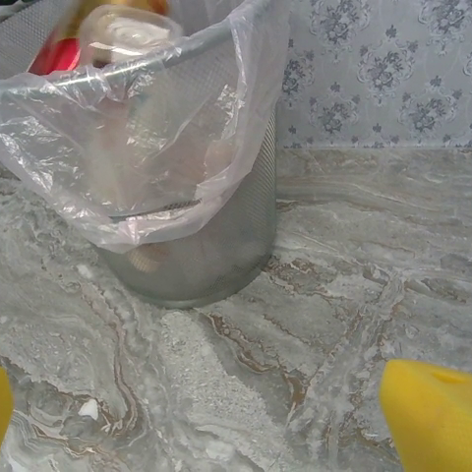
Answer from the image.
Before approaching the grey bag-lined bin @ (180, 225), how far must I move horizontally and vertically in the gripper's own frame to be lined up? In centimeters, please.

To center the grey bag-lined bin @ (180, 225) on the tool axis, the gripper moves 0.8 cm to the left and 4.0 cm down.

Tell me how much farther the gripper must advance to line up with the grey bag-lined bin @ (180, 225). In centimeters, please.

Along where the gripper points, the separation between its tips and the grey bag-lined bin @ (180, 225) is 18.7 cm.

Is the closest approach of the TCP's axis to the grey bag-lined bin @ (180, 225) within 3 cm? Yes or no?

no

